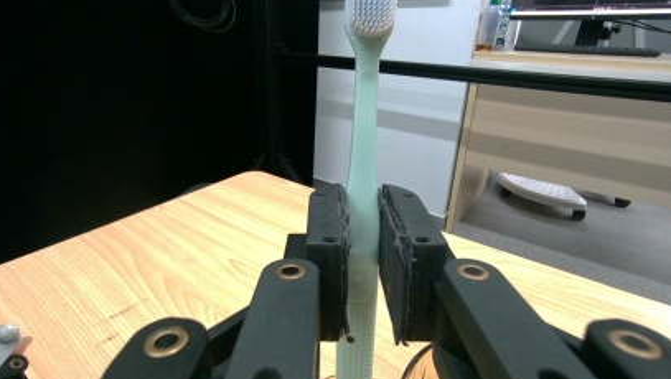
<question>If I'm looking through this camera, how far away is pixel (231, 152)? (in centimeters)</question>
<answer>165.8 centimeters.</answer>
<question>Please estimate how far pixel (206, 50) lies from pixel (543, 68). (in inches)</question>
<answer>The distance is about 46.1 inches.</answer>
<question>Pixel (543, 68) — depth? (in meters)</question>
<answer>I'd estimate 0.979 meters.</answer>
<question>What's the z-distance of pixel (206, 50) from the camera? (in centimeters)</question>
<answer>Close to 140.1 centimeters.</answer>
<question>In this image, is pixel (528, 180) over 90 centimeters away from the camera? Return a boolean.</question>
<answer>True</answer>
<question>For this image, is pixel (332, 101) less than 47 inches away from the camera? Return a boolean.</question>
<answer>False</answer>
